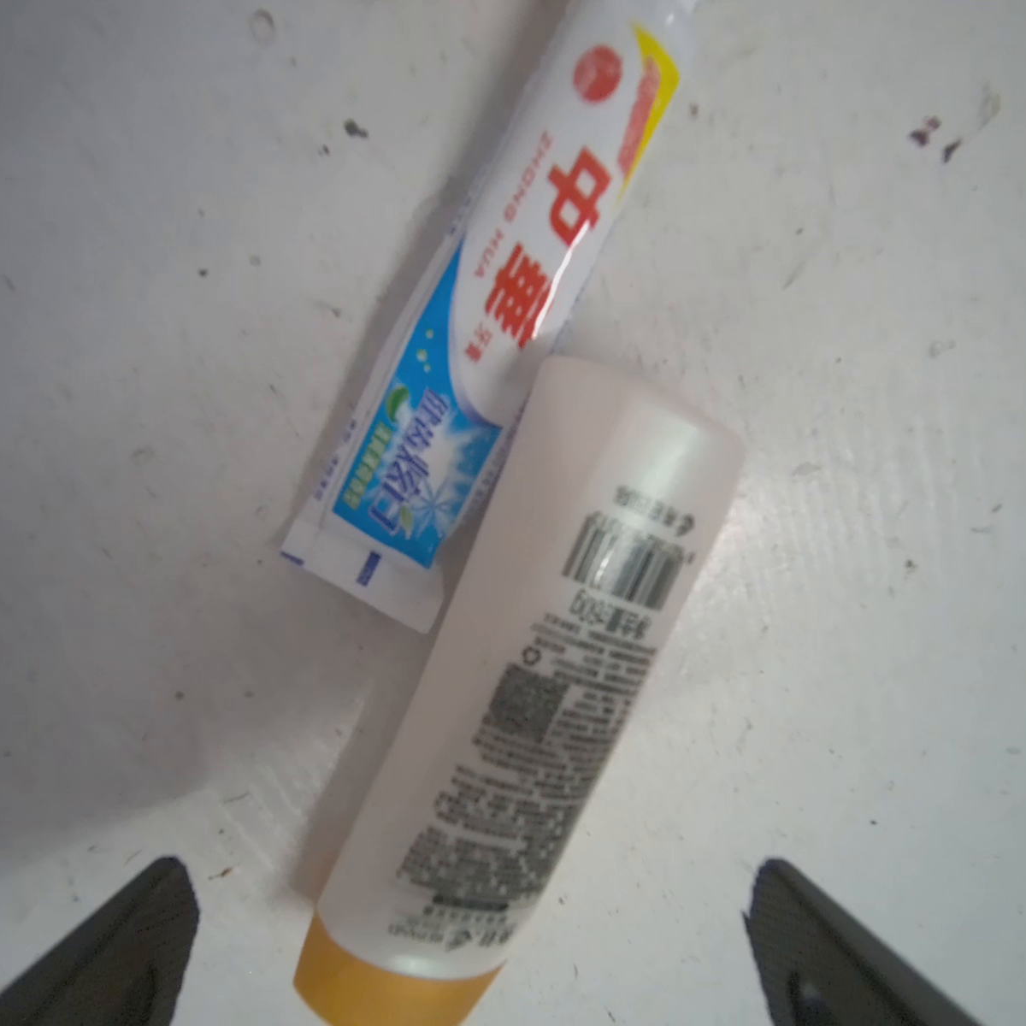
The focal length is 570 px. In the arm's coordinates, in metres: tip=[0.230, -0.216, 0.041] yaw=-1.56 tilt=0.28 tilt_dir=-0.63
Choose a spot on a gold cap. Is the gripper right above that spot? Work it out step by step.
Gold cap: pixel (352, 992)
Where the gripper would land: (444, 858)
Offset right in the picture ≈ -0.017 m
Offset up in the picture ≈ -0.025 m
Picture right, in the arm's axes = (cos(yaw), sin(yaw)) = (cos(-1.56), sin(-1.56)) = (0.011, -1.000)
Picture up, in the arm's axes = (-sin(yaw), cos(yaw)) = (1.000, 0.011)
Move = offset right · picture right + offset up · picture up = -0.017 · (0.011, -1.000) + (-0.025) · (1.000, 0.011) = (-0.025, 0.017) m
Target = tip + move = (0.230, -0.216) + (-0.025, 0.017) = (0.205, -0.199) m
Length of the move = √((-0.025)² + 0.017²) = 0.030 m
Lined up (within 0.02 m)? 0.030 ≥ 0.02, so no
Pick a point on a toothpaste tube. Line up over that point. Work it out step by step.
Toothpaste tube: pixel (421, 451)
Where the gripper would land: (444, 858)
Offset right in the picture ≈ -0.001 m
Offset up in the picture ≈ 0.064 m
Picture right, in the arm's axes = (cos(yaw), sin(yaw)) = (cos(-1.56), sin(-1.56)) = (0.011, -1.000)
Picture up, in the arm's axes = (-sin(yaw), cos(yaw)) = (1.000, 0.011)
Move = offset right · picture right + offset up · picture up = -0.001 · (0.011, -1.000) + 0.064 · (1.000, 0.011) = (0.064, 0.002) m
Target = tip + move = (0.230, -0.216) + (0.064, 0.002) = (0.294, -0.214) m
Length of the move = √(0.064² + 0.002²) = 0.064 m
Lined up before moving (within 0.02 m)? 0.064 ≥ 0.02, so no
